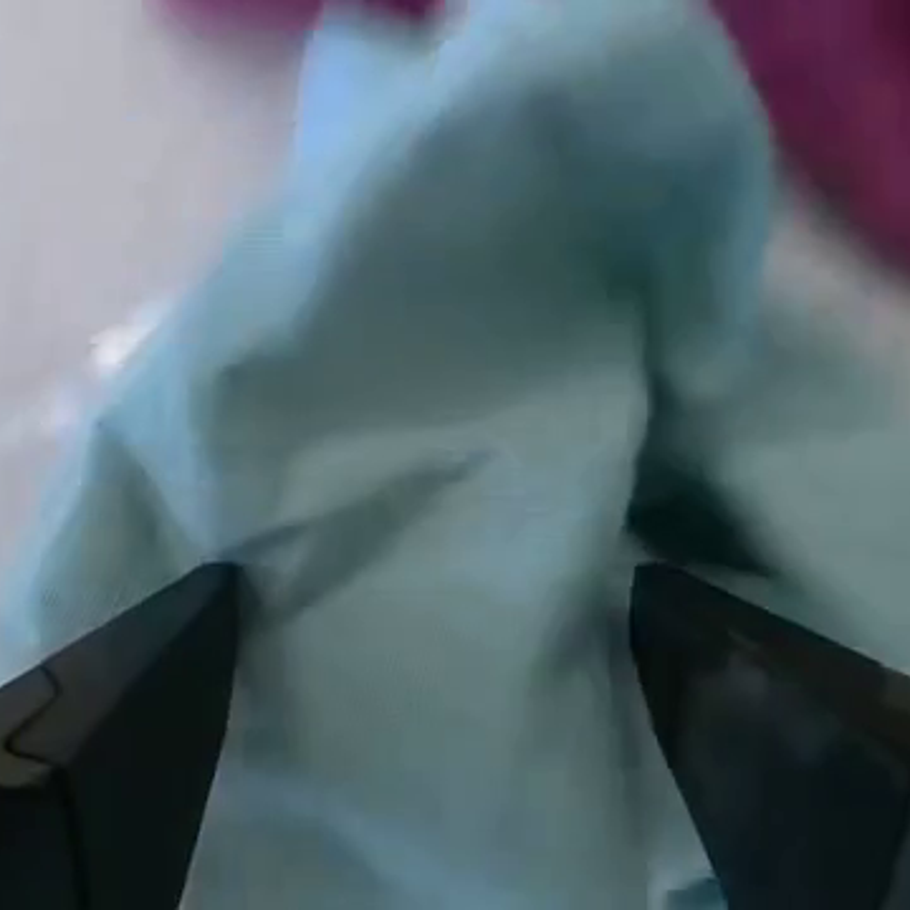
In this camera frame, the fingers aim at the pale blue towel near (441, 509) once they move up.
